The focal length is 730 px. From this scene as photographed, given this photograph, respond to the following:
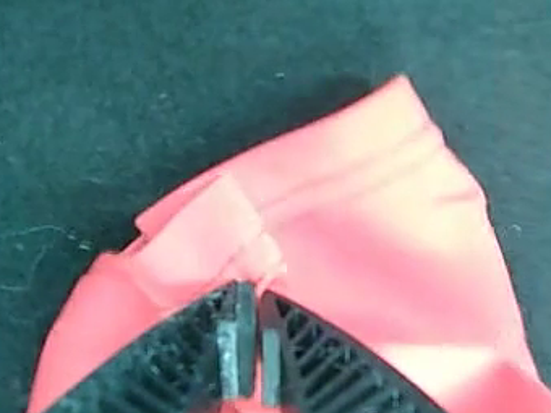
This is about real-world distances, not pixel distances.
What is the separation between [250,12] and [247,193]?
0.040 m

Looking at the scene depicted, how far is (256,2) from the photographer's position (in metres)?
0.152

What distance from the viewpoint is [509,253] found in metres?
0.166

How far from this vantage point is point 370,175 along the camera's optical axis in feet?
0.465

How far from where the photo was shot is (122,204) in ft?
0.536

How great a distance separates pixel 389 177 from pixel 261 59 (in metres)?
0.038

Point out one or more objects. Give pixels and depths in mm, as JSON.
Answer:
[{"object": "red shirt", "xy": [337, 234], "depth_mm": 143}]

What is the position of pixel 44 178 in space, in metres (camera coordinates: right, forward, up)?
(-0.050, 0.162, 0.006)

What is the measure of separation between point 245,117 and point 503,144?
0.057 m

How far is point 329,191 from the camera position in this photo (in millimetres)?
142

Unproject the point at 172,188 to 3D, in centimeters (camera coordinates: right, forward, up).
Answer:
(-2.3, 16.2, 0.4)

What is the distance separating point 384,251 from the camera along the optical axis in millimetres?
143

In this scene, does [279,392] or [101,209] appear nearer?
[279,392]

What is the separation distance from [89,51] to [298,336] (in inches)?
3.01

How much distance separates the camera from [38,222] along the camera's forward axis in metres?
0.165

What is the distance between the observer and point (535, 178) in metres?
0.161

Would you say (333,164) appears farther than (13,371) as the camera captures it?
No
